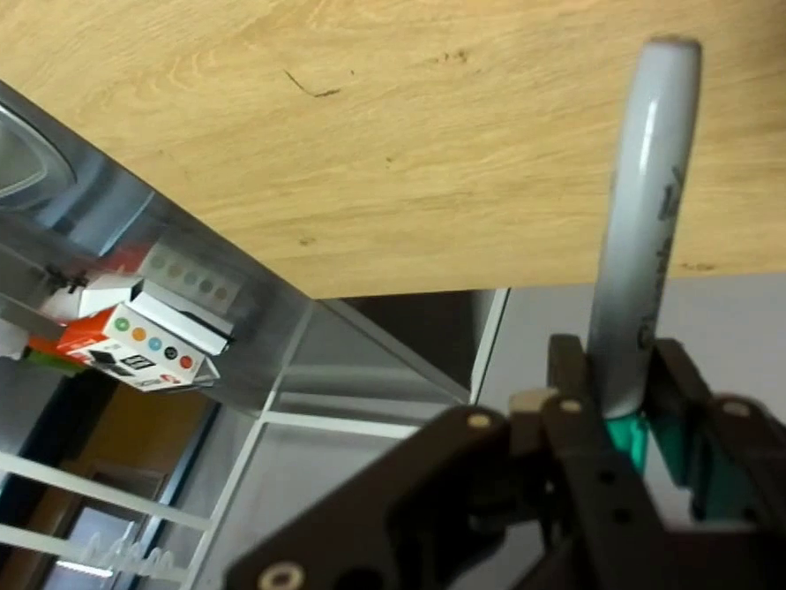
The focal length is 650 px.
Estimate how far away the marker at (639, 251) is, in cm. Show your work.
Actual size ≈ 1.4 cm
Opposite edges: (601, 246), (668, 256)
Apparent size = √((668 - 601)² + (256 - 246)²) = 68 px
Distance from the camera = focal length · actual size / apparent size = 650 · 1.4 / 68 = 13.4 cm
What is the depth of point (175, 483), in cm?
150.2
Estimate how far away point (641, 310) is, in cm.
14.3
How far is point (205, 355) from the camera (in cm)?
110.7
